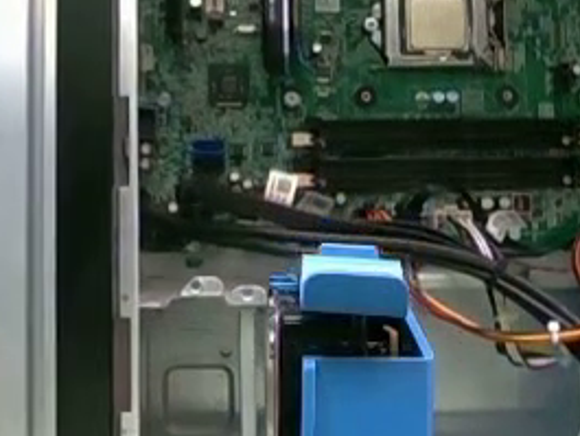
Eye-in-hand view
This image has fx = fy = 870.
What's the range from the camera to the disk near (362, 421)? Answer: Roughly 12.8 cm
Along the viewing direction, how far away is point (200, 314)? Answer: Roughly 45.5 cm
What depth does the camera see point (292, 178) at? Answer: Roughly 37.8 cm
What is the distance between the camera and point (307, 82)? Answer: Roughly 45.0 cm
